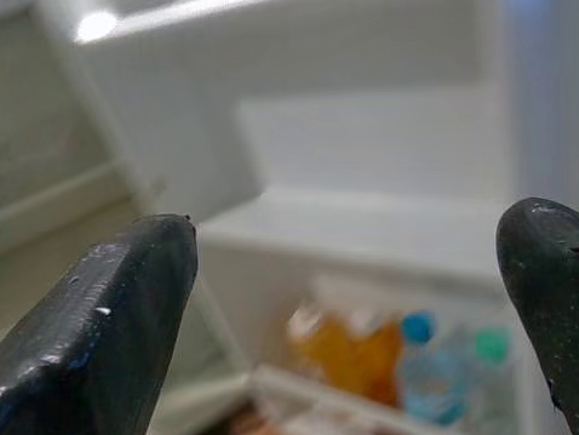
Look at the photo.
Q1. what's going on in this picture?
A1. two dark gripper fingers are in front of a blurry white compartment that looks like a fridge, with some bottles lower down inside it.

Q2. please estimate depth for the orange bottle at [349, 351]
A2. Depth: 55.8 cm.

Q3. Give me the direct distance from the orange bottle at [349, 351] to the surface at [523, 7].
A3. Somewhere around 41.8 cm.

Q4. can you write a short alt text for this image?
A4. a gripper's view into a white fridge-like space with a few colorful bottles at the bottom.

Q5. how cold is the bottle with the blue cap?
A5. can't tell from a photo

